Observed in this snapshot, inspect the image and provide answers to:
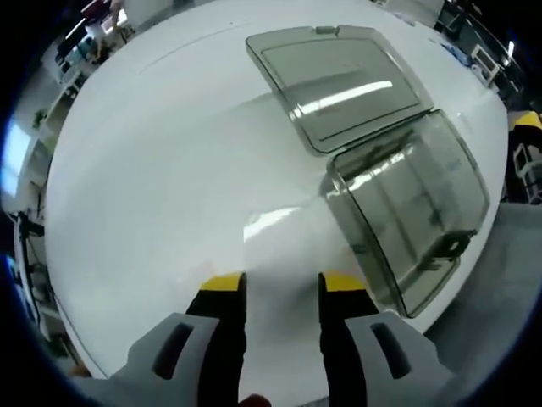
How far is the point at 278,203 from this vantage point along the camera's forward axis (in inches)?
5.55

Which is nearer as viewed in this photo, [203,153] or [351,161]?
[351,161]

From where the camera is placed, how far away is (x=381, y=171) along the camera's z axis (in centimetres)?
14.4

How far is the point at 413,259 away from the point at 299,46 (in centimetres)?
21.4

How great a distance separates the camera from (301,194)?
142 millimetres

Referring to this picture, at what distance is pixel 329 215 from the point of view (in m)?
0.137

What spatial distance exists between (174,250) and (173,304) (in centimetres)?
5.2

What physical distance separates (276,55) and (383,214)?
15.8cm

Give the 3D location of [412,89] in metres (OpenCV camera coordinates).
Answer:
(0.144, -0.116, 0.126)

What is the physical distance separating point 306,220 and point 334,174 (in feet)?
0.165

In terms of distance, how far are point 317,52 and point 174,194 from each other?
0.597ft

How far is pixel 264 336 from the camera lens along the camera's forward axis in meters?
0.113

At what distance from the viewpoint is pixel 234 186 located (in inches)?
5.75

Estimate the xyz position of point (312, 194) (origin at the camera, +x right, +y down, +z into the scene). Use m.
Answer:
(0.027, -0.002, 0.142)

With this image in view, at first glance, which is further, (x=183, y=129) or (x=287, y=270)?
(x=183, y=129)

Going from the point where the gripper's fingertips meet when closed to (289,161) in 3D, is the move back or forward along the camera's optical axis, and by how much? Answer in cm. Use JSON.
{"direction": "forward", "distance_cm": 2.6}

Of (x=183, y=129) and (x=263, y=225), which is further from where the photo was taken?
(x=183, y=129)

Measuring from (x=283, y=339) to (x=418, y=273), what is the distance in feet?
0.440

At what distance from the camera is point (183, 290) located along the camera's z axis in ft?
0.405

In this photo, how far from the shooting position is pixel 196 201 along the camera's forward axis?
0.144 metres

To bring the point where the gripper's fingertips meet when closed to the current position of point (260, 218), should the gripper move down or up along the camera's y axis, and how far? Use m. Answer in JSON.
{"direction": "up", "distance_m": 0.034}

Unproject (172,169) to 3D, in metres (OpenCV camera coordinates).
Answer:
(-0.104, -0.028, 0.153)

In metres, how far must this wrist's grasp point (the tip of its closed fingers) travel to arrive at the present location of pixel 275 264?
0.004

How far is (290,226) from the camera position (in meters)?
0.136

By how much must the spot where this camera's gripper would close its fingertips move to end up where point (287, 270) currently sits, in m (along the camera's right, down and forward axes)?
(0.010, 0.004, 0.003)
